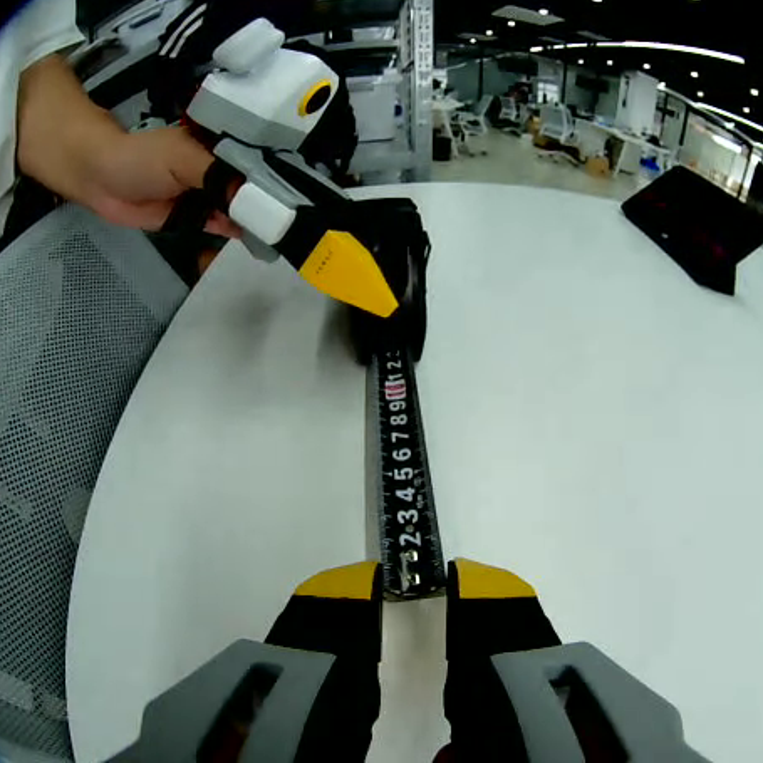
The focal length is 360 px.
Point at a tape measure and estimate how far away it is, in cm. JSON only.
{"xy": [408, 529], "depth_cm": 12.3}
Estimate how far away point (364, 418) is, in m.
0.193
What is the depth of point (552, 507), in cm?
15.7
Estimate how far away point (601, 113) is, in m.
3.690
